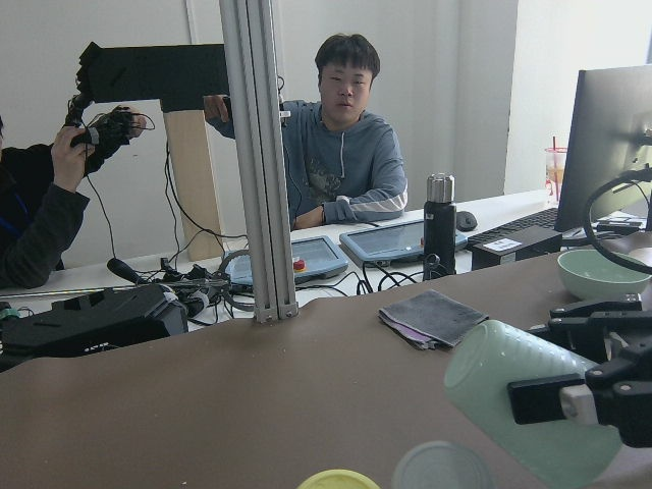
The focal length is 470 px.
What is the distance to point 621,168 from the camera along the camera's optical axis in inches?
40.67

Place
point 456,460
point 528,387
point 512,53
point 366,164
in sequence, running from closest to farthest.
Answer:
point 528,387 → point 456,460 → point 366,164 → point 512,53

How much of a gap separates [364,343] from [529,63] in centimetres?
200.4

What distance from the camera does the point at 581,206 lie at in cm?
98.5

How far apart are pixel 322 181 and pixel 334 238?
14.89 inches

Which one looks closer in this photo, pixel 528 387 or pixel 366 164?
pixel 528 387

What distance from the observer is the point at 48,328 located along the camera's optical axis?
73.2 centimetres

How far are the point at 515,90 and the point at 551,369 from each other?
2240mm

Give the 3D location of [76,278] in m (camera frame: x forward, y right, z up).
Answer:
(1.221, -0.643, -0.081)

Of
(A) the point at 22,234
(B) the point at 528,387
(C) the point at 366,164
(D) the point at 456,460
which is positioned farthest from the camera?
(C) the point at 366,164

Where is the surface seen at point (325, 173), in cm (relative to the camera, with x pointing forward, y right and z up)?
(165.8, -0.4, 25.8)

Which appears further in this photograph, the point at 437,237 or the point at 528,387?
the point at 437,237

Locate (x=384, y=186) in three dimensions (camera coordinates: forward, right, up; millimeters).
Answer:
(1527, 187, 194)

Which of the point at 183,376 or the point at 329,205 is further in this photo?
the point at 329,205

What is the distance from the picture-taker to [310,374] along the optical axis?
0.619m

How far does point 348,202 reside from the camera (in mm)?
1491

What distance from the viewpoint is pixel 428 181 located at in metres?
1.035

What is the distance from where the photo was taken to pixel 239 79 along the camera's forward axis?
62.4 centimetres

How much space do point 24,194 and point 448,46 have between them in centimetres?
207.7

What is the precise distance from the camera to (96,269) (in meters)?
1.266

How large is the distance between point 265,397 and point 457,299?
373 millimetres

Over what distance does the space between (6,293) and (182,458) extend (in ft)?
2.982

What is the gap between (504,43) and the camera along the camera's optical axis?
7.138 ft
